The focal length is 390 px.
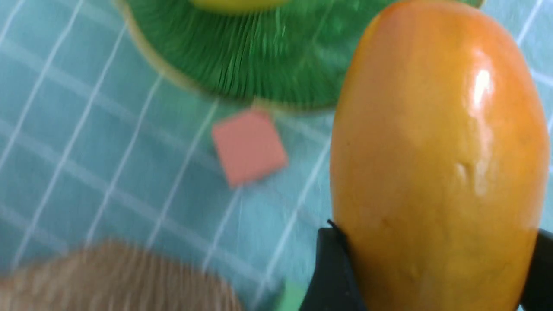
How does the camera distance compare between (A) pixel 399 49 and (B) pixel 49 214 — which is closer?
(A) pixel 399 49

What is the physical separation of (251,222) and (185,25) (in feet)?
0.46

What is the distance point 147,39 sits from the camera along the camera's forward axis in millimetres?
250

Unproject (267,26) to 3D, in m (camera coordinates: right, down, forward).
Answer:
(-0.008, -0.093, 0.273)

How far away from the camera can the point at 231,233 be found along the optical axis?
0.27 meters

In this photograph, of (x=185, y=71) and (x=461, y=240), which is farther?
(x=185, y=71)

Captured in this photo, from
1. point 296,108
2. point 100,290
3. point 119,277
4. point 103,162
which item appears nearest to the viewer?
point 100,290

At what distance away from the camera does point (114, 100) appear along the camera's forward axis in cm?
28.2

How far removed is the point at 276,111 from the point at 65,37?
0.17 m

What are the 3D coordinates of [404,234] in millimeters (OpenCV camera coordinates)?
(29, 17, 91)

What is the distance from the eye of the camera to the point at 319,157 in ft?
0.87

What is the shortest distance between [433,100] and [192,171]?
20.9 cm

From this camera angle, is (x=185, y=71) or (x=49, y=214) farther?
(x=49, y=214)

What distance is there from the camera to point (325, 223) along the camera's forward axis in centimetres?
26.0

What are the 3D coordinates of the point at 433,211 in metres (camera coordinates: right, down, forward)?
(0.034, 0.011, 0.086)

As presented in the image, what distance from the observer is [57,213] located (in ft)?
0.92

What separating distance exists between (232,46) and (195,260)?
15.0cm

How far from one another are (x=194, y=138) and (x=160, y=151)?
2.6 centimetres

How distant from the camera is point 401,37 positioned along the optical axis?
0.308 ft

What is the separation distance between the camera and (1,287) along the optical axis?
0.17 m

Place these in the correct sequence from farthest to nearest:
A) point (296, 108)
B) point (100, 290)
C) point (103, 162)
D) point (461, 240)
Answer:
point (103, 162)
point (296, 108)
point (100, 290)
point (461, 240)

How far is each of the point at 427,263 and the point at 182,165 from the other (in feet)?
0.69

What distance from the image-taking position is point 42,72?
0.29 meters
